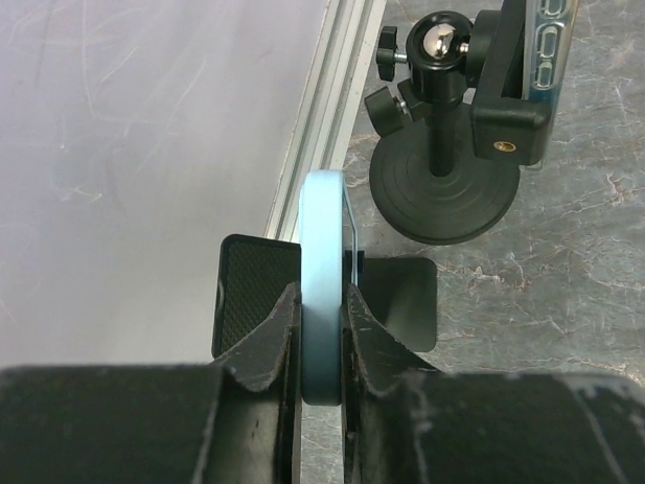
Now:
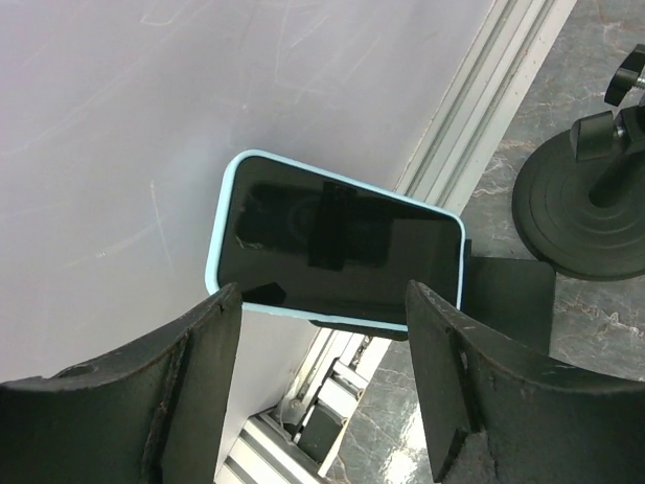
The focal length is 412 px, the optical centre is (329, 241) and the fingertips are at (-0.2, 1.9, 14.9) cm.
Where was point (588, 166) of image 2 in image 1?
[421, 144]
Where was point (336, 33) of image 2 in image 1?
[152, 63]
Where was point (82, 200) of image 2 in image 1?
out of view
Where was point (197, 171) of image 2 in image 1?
[21, 219]
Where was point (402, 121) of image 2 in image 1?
[261, 138]
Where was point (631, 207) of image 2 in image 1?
[464, 171]
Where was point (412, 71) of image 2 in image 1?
[255, 89]
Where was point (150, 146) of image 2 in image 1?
out of view
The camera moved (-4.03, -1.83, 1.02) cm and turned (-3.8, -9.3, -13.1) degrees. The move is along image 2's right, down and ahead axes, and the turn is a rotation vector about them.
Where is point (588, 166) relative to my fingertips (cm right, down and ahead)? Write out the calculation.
Same point in image 1: (421, 144)
Lens distortion: small
Without the rotation = (421, 144) rotated by (3.8, 9.3, 13.1) degrees = (521, 142)
Parallax in x = 521 - 588 = -67 px
Pixels from centre = 521 - 329 = 192 px
Depth = (focal length * move right - pixels from centre * move ahead) / parallax = (412 * (-4.03) - 192 * 1.02) / (-67) = (-1660.36 - 195.84) / (-67) = -1856.2 / (-67) = 27.7 cm
Right of the camera: about 17.6 cm
Down from the camera: about -5.1 cm
From the fingertips = (right, down, depth) - fingertips = (17.6, -5.1, 27.7) - (-0.2, 1.9, 14.9) = (17.8, -7.0, 12.8) cm
Is that point where the fingertips would close? no
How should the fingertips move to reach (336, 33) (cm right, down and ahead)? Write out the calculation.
Same point in image 1: (152, 63)
Lens distortion: small
Without the rotation = (152, 63) rotated by (3.8, 9.3, 13.1) degrees = (268, 11)
Parallax in x = 268 - 336 = -68 px
Pixels from centre = 268 - 329 = -61 px
Depth = (focal length * move right - pixels from centre * move ahead) / parallax = (412 * (-4.03) - (-61) * 1.02) / (-68) = (-1660.36 - (-62.22)) / (-68) = -1598.14 / (-68) = 23.5 cm
Right of the camera = (x - centre x) * depth / focal length = (336 - 329) * 23.5 / 412 = 0.4 cm
Down from the camera = (y - centre y) * depth / focal length = (33 - 241) * 23.5 / 412 = -11.9 cm
From the fingertips = (right, down, depth) - fingertips = (0.4, -11.9, 23.5) - (-0.2, 1.9, 14.9) = (0.6, -13.8, 8.6) cm
Is that point where the fingertips would close? no
